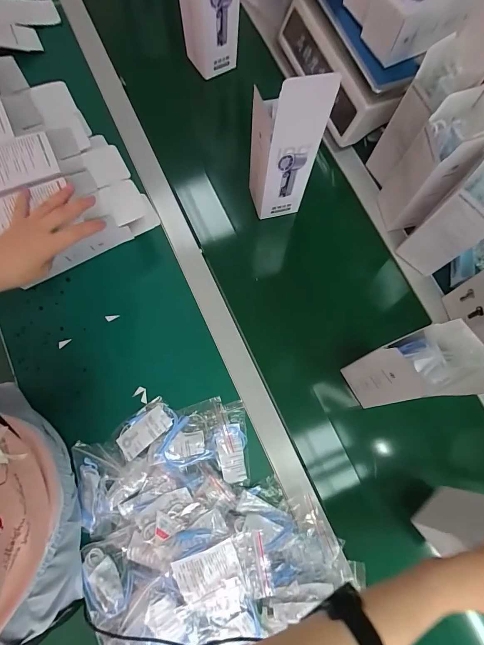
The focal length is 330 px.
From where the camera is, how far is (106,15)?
3.554 feet

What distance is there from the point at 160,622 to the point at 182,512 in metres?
0.13

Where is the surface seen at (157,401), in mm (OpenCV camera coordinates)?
(-127, 122, 495)

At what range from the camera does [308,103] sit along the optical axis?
406 millimetres

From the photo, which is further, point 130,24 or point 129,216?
point 130,24

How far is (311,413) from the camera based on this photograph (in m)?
0.85

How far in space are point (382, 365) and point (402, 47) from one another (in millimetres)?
491

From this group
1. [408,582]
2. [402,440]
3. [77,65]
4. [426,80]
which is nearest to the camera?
[408,582]

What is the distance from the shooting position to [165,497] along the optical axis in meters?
0.43

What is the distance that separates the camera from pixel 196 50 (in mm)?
666

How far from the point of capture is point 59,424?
47.6 centimetres

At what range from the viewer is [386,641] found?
263 millimetres

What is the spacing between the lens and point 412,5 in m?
0.50

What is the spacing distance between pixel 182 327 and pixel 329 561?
407 mm

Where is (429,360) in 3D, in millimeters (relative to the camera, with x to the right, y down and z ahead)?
(202, 44, 353)

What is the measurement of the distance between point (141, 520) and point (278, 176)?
520 millimetres

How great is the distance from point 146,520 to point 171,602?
10.0cm

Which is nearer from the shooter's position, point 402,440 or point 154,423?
point 154,423

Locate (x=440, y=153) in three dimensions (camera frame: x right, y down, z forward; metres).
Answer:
(0.272, -0.227, 0.473)

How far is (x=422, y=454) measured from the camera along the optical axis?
0.73 metres

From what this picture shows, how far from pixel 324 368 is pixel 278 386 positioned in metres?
0.14

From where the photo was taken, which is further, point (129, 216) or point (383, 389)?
point (129, 216)

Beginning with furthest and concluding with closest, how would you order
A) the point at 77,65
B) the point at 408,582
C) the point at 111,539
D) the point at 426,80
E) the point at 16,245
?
the point at 77,65 > the point at 426,80 > the point at 111,539 > the point at 16,245 > the point at 408,582
